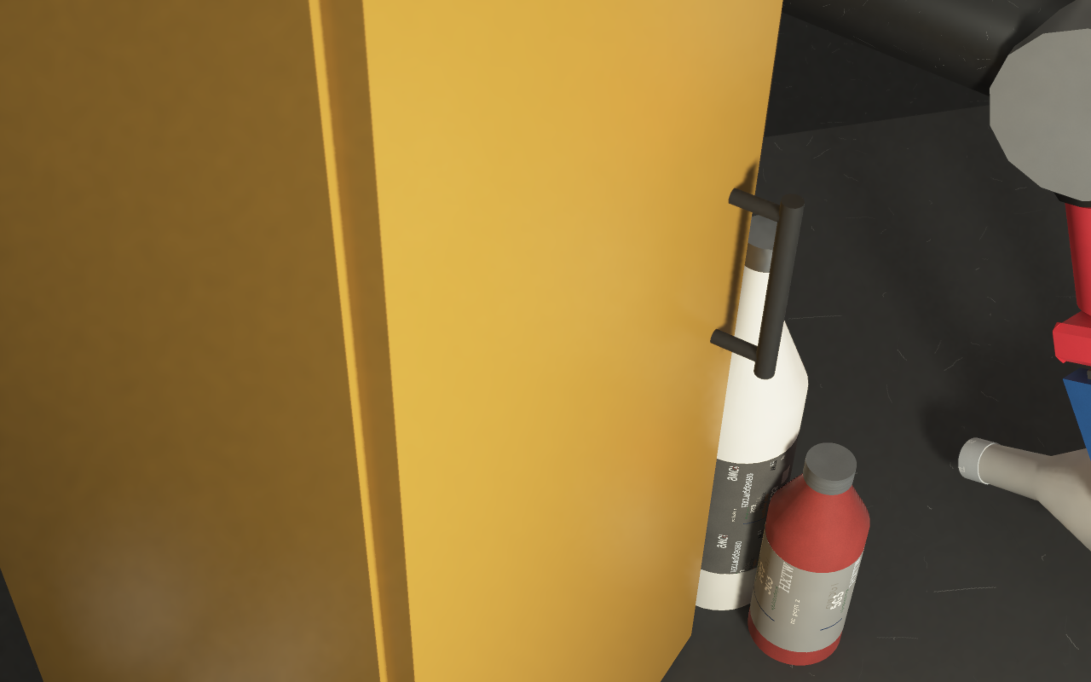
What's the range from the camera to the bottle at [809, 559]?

92.0 cm

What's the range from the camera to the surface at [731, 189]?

71.3 cm

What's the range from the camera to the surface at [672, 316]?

70.9 cm

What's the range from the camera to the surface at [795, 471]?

111.6 cm

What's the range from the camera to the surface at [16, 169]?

52.3 cm

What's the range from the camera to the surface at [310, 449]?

53.0 cm

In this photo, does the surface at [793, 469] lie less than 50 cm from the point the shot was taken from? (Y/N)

N

